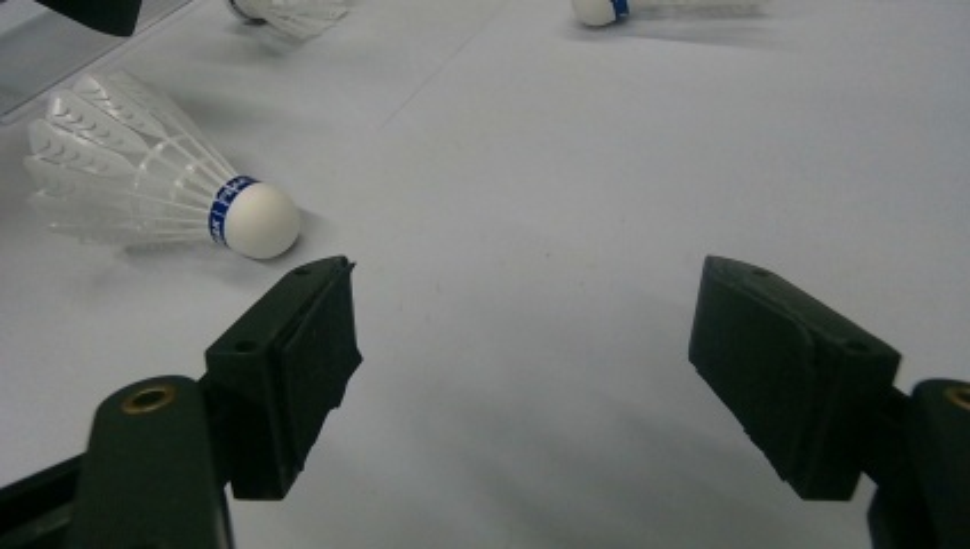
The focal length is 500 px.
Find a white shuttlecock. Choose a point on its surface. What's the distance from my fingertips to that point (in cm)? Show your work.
Where the fingertips would meet: at (523, 303), depth ~ 11.2 cm
White shuttlecock: at (140, 186), depth ~ 16.1 cm
Forward = object depth - fingertip depth = 16.1 - 11.2 = 4.9 cm
Right of the fingertips ~ -12.1 cm
Down from the fingertips ~ -3.5 cm
Straight-line distance = sqrt(forward**2 + right**2 + down**2) = sqrt(4.9**2 + (-12.1)**2 + (-3.5)**2) = 13.5 cm
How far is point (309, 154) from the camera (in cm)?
21.2
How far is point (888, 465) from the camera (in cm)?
6.3
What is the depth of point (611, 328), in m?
0.134
